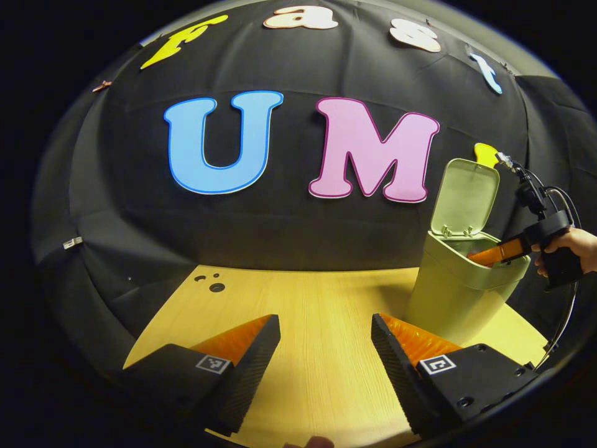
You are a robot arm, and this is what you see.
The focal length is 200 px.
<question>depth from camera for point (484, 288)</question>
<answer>Close to 20.0 cm.</answer>
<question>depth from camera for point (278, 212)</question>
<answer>Close to 53.6 cm.</answer>
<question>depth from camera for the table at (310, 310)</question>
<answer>Close to 49.1 cm.</answer>
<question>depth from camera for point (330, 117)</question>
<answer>Close to 41.8 cm.</answer>
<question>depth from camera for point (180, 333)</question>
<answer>Close to 35.6 cm.</answer>
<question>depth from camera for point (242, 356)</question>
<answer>Close to 8.0 cm.</answer>
